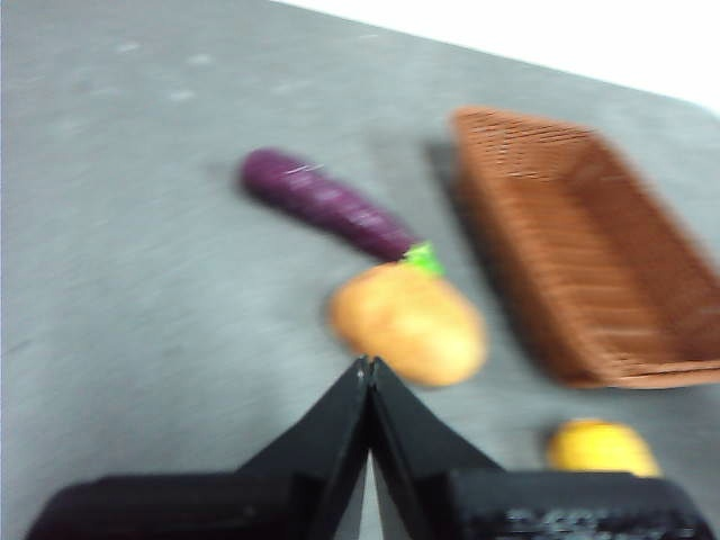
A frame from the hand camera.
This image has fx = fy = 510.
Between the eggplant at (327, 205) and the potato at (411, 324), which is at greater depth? The more distant is the eggplant.
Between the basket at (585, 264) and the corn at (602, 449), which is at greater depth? The more distant is the basket.
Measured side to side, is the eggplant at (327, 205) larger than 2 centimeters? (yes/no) yes
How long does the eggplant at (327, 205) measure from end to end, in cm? around 14 centimeters
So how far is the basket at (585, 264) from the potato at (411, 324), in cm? It's about 26 centimeters.
